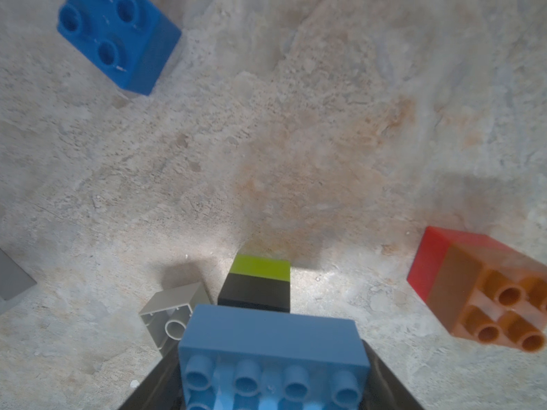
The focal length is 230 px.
<question>Need to know the nearer one: pixel 33,188 or pixel 441,320.</question>
<answer>Pixel 441,320</answer>
<question>Depth reading at pixel 454,353?</question>
<answer>About 145 millimetres</answer>
<question>Where along the depth axis is pixel 98,147, counting from the camera?</question>
<answer>About 127 millimetres</answer>
<question>Camera-wise, pixel 146,266 or pixel 354,72, which is closer?</question>
<answer>Pixel 354,72</answer>
<question>Give the 3D distance separating pixel 98,147 and pixel 354,72.</question>
<answer>About 137 millimetres</answer>
<question>Please estimate how far pixel 146,266 lies from pixel 441,320.</question>
<answer>About 162 millimetres</answer>
<question>distance camera pixel 493,16</question>
<answer>About 102 millimetres</answer>
